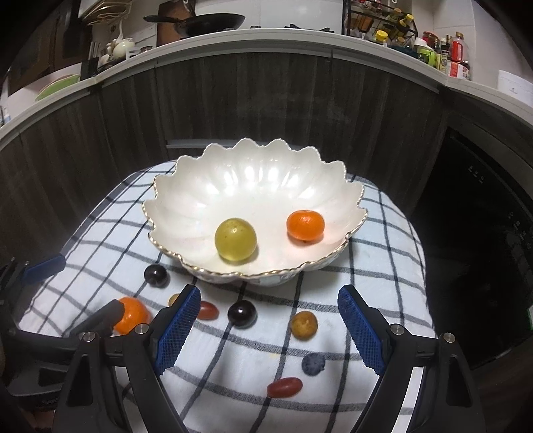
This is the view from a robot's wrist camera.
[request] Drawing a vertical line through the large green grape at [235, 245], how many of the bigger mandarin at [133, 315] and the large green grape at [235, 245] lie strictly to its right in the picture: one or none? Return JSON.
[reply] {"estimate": "none"}
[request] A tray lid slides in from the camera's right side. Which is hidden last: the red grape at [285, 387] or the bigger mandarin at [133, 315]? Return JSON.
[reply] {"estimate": "the bigger mandarin"}
